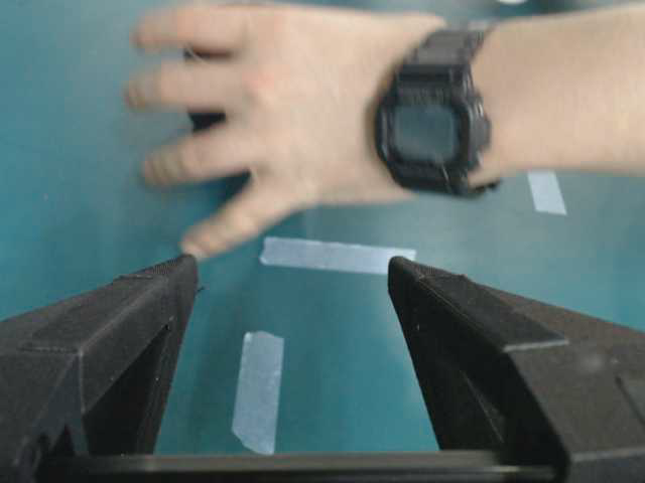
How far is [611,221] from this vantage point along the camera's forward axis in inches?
14.50

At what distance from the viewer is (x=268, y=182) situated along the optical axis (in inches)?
10.44

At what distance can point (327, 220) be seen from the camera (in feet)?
1.133

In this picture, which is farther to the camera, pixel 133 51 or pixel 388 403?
pixel 133 51

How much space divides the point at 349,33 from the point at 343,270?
0.411 feet

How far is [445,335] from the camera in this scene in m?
0.110

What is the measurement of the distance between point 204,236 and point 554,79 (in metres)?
0.156

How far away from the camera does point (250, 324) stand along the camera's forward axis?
11.68 inches

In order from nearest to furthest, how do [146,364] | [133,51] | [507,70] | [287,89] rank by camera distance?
[146,364]
[507,70]
[287,89]
[133,51]

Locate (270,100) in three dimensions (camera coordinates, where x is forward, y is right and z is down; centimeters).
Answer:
(24.4, -1.5, -5.2)

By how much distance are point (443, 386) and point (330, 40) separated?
0.156 metres

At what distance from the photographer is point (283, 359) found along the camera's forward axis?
0.938 ft

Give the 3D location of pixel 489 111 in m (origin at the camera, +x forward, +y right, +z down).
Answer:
(0.212, 0.059, -0.042)

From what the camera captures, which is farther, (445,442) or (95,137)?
(95,137)

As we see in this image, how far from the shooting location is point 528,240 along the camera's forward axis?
0.351m

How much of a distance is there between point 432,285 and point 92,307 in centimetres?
6.0

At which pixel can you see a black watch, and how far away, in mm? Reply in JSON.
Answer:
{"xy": [431, 126], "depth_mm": 217}

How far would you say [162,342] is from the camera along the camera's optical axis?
130 mm
